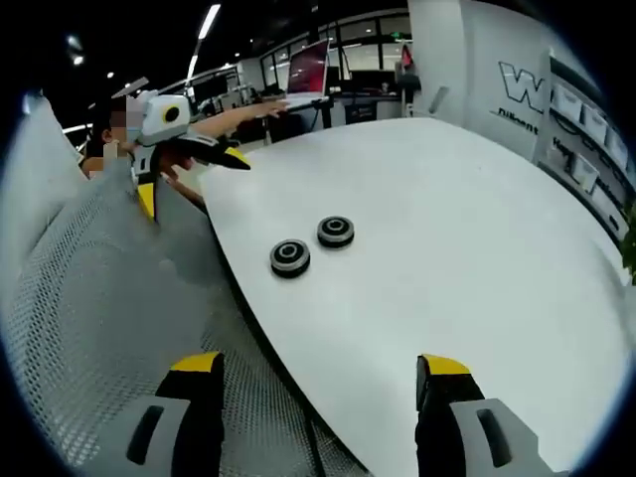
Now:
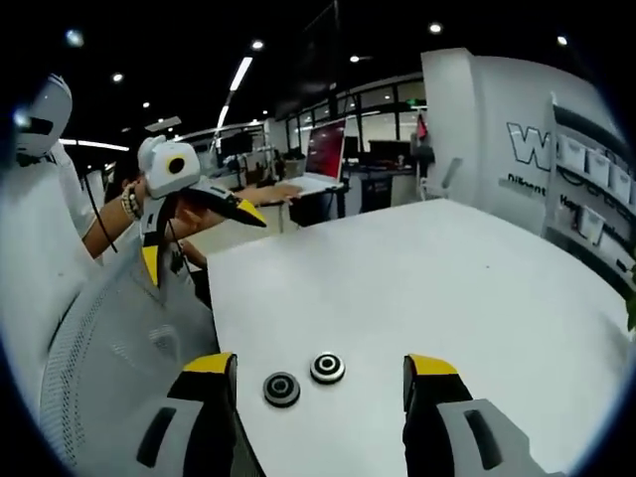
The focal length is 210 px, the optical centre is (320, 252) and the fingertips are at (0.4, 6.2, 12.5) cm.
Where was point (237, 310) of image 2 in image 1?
[234, 205]
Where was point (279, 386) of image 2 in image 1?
[287, 250]
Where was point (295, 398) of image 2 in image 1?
[305, 263]
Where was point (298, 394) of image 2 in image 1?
[308, 258]
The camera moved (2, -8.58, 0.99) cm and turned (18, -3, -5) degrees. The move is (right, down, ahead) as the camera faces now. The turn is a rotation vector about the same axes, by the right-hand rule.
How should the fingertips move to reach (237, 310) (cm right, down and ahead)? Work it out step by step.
Same point in image 1: (234, 205)
Lens distortion: too large to triangulate
Depth ≈ 34.0 cm
Right of the camera ≈ -14.7 cm
Down from the camera ≈ 10.1 cm
From the fingertips = (right, down, depth) - fingertips = (-14.7, 10.1, 34.0) - (0.4, 6.2, 12.5) = (-15.1, 3.9, 21.5) cm
Between the fingers? no
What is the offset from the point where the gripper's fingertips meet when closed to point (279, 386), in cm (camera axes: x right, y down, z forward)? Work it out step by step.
Same point in image 1: (287, 250)
Lens distortion: too large to triangulate
Depth ≈ 20.1 cm
Right of the camera ≈ -4.6 cm
Down from the camera ≈ 15.1 cm
From the fingertips = (right, down, depth) - fingertips = (-4.6, 15.1, 20.1) - (0.4, 6.2, 12.5) = (-5.0, 8.9, 7.6) cm
Between the fingers? no
